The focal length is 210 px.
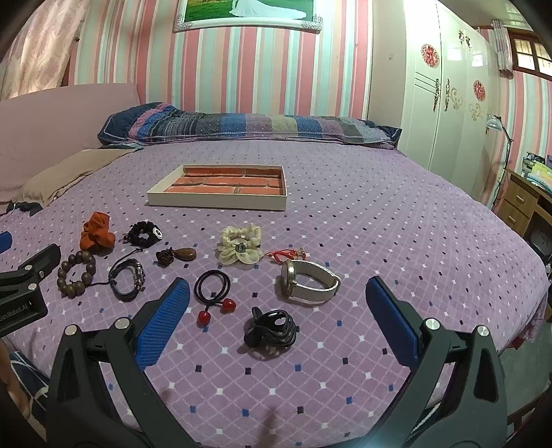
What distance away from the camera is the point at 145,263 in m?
0.288

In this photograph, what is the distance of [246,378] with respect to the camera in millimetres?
176

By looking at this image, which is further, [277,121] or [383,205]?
[277,121]

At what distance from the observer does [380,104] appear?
5.076 feet

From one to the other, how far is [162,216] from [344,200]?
45.3 cm

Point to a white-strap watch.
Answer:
[308,282]

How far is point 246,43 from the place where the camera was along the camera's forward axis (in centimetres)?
142.1

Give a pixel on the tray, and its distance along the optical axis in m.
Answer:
(217, 201), 0.455 m

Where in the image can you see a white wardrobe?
(448, 103)

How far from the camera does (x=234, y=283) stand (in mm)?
277

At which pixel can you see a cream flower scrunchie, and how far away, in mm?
[240,248], 316 mm

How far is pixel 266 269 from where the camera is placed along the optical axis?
30.5cm

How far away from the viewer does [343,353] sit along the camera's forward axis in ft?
0.659

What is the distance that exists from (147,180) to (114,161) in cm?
48.8

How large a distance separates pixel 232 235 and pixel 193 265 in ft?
0.265

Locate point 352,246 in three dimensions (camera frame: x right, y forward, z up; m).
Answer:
(0.137, 0.362, -0.049)

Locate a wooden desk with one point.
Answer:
[524, 203]

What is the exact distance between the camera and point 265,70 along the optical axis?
1.578 metres

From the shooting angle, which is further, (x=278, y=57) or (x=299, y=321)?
(x=278, y=57)

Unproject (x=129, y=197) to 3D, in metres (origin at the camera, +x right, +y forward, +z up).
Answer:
(-0.402, 0.487, 0.059)

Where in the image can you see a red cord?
[287, 254]

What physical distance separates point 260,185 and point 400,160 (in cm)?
99.8
